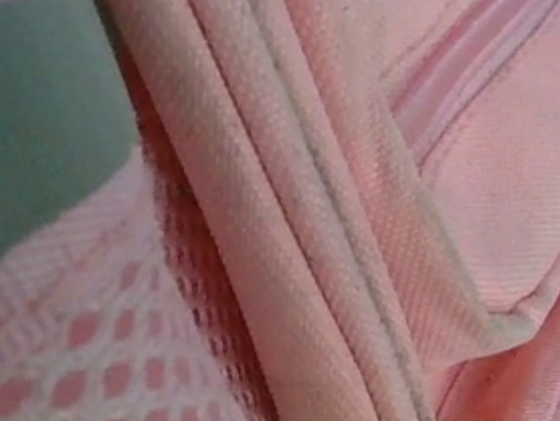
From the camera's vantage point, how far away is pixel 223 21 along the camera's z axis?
85 millimetres

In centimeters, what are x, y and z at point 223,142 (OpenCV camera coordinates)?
(-0.6, -0.7, 8.7)

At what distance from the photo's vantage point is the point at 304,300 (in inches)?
3.68

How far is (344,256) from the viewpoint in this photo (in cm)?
9.6

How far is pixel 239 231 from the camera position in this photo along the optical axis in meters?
0.090

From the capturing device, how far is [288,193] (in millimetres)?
91

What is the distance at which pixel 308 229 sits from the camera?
0.093m

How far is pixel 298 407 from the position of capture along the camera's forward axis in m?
0.098

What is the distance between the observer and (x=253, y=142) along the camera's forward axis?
0.294 feet

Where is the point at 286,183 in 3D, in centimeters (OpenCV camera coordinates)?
(0.1, -0.3, 9.1)

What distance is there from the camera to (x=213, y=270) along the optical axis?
9.6 cm
